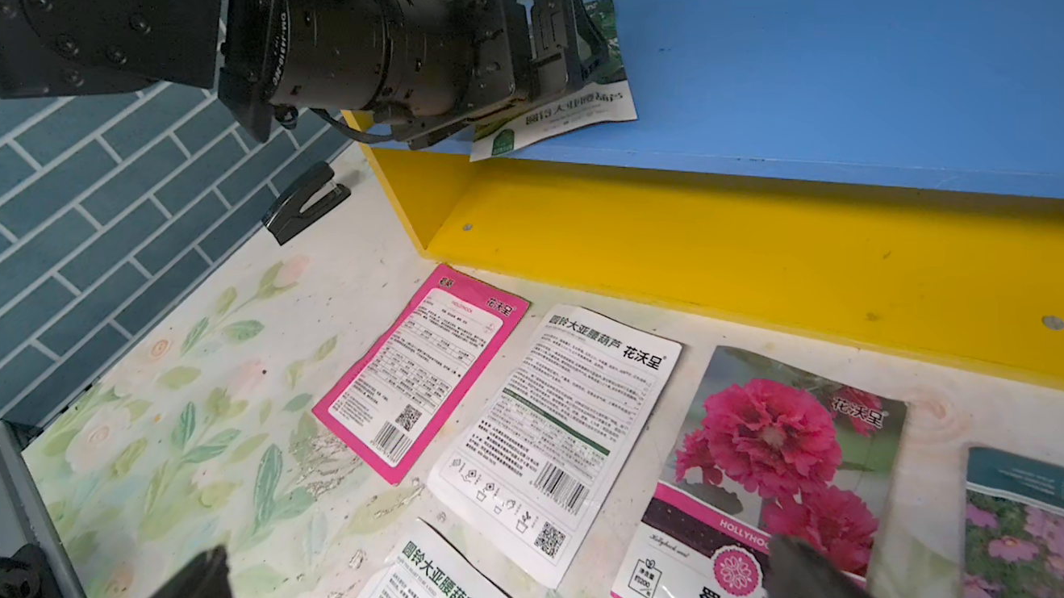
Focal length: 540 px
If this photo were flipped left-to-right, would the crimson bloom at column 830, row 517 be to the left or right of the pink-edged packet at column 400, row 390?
left

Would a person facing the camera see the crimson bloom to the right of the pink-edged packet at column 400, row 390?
no

